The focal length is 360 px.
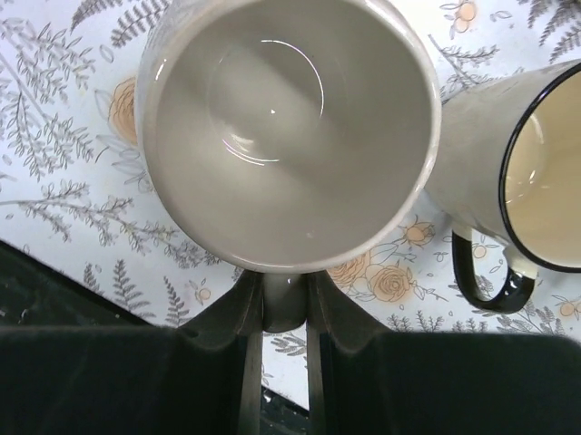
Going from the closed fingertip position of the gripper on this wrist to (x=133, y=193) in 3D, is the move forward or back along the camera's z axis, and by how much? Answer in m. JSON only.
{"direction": "forward", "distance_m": 0.064}

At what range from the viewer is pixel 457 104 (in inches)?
7.76

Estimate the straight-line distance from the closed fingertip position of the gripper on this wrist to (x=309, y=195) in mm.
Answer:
40

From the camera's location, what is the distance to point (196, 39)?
0.260 feet

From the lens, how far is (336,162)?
0.411ft

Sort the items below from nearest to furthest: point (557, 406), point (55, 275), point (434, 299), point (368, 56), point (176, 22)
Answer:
point (557, 406) → point (176, 22) → point (368, 56) → point (55, 275) → point (434, 299)

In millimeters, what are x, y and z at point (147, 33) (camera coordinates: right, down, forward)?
(-78, -102, 192)

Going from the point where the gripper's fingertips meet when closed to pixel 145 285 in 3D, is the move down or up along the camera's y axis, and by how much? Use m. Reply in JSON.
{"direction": "down", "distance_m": 0.022}

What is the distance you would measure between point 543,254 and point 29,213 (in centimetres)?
27.4

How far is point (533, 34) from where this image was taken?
0.686 ft

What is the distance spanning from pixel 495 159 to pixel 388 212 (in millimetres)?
67

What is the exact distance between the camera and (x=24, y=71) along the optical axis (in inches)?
7.54

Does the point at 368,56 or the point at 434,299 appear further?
the point at 434,299

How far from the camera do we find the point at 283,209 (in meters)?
0.116

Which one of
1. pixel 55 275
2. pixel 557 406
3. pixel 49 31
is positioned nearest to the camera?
pixel 557 406

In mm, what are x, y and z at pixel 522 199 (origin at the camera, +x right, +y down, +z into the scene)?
(145, -14, 222)

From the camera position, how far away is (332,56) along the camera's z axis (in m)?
0.106

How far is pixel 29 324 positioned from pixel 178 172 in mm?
210

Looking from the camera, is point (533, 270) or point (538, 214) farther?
point (538, 214)

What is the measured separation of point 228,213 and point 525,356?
0.275 ft

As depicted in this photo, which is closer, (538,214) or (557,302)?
(538,214)

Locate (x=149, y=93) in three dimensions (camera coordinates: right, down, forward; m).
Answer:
(-0.032, -0.029, 0.080)

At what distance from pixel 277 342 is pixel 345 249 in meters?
0.164

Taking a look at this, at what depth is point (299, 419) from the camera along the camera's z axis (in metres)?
0.265

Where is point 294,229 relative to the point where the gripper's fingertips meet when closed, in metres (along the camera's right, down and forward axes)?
(0.003, -0.017, -0.038)

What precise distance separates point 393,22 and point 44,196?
21.4 centimetres

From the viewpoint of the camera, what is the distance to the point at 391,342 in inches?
1.32
